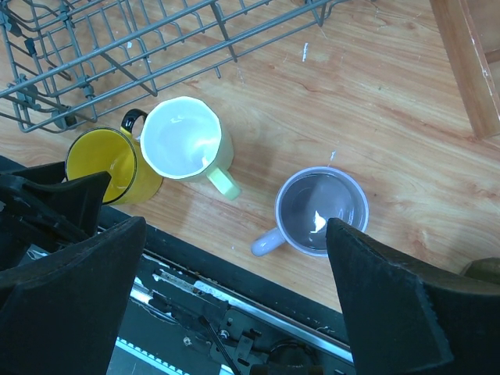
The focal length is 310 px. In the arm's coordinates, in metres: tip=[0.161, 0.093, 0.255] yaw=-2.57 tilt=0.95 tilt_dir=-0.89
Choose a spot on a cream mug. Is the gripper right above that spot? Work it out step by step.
Cream mug: pixel (186, 144)
Spot straight below the gripper: (269, 215)
Error right in the image ≈ -0.091 m
Error up in the image ≈ 0.081 m
Image right, in the arm's axes = (cos(yaw), sin(yaw)) = (cos(-2.57), sin(-2.57)) = (-0.841, -0.541)
Image up, in the arm's axes = (-sin(yaw), cos(yaw)) = (0.541, -0.841)
Move = error right × image right + error up × image up = -0.091 × (-0.841, -0.541) + 0.081 × (0.541, -0.841) = (0.120, -0.019) m
Target = tip + move = (0.161, 0.093) + (0.120, -0.019) = (0.281, 0.074) m
Length of the move = √(0.120² + (-0.019)²) = 0.121 m
Lined up (within 0.02 m)? 0.121 ≥ 0.02, so no
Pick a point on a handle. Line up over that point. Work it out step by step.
Handle: pixel (273, 238)
Spot straight below the gripper: (269, 215)
Error right in the image ≈ 0.010 m
Error up in the image ≈ -0.022 m
Image right, in the arm's axes = (cos(yaw), sin(yaw)) = (cos(-2.57), sin(-2.57)) = (-0.841, -0.541)
Image up, in the arm's axes = (-sin(yaw), cos(yaw)) = (0.541, -0.841)
Move = error right × image right + error up × image up = 0.010 × (-0.841, -0.541) + (-0.022) × (0.541, -0.841) = (-0.020, 0.013) m
Target = tip + move = (0.161, 0.093) + (-0.020, 0.013) = (0.141, 0.106) m
Length of the move = √((-0.020)² + 0.013²) = 0.024 m
Lined up before moving (within 0.02 m)? 0.024 ≥ 0.02, so no
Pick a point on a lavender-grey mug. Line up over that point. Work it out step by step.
Lavender-grey mug: pixel (316, 194)
Spot straight below the gripper: (269, 215)
Error right in the image ≈ 0.059 m
Error up in the image ≈ 0.026 m
Image right, in the arm's axes = (cos(yaw), sin(yaw)) = (cos(-2.57), sin(-2.57)) = (-0.841, -0.541)
Image up, in the arm's axes = (-sin(yaw), cos(yaw)) = (0.541, -0.841)
Move = error right × image right + error up × image up = 0.059 × (-0.841, -0.541) + 0.026 × (0.541, -0.841) = (-0.036, -0.054) m
Target = tip + move = (0.161, 0.093) + (-0.036, -0.054) = (0.125, 0.039) m
Length of the move = √((-0.036)² + (-0.054)²) = 0.065 m
Lined up before moving (within 0.02 m)? 0.065 ≥ 0.02, so no
